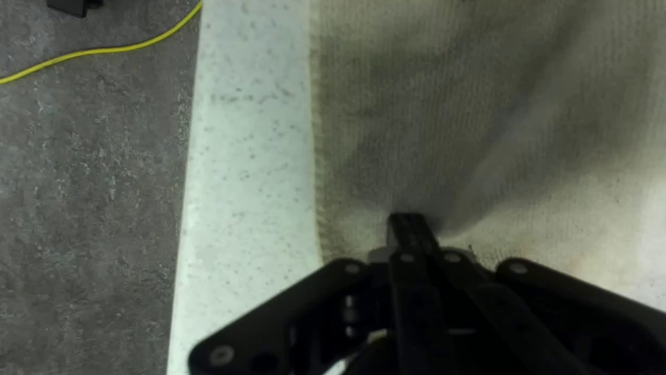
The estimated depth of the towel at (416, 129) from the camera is 147 mm.
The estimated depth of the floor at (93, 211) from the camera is 1138 mm.
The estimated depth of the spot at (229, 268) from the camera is 167 mm.
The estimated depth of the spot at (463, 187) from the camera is 158 mm.
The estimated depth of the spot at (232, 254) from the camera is 164 mm.
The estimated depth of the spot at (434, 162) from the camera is 153 mm.
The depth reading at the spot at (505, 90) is 145 mm.
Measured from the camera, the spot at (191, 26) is 932 mm away.
